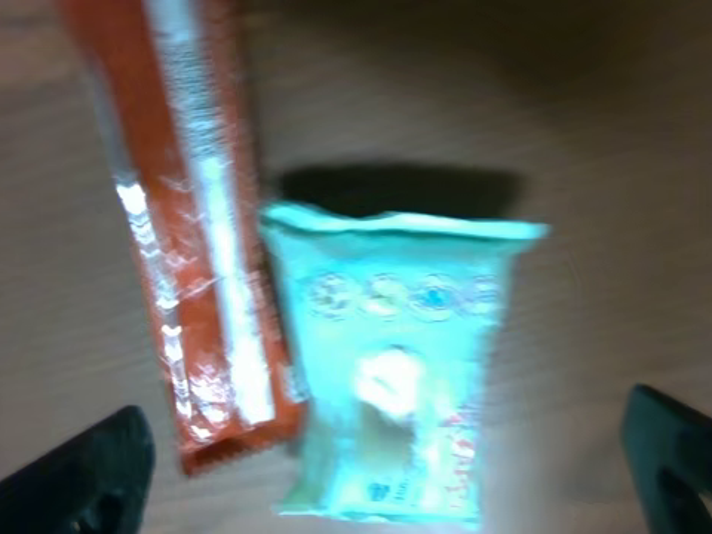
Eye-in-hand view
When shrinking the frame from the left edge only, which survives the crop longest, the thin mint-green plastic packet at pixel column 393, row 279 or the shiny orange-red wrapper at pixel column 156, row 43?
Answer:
the thin mint-green plastic packet
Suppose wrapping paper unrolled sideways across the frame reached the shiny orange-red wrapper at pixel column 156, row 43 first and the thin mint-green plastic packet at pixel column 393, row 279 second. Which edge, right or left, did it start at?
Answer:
left
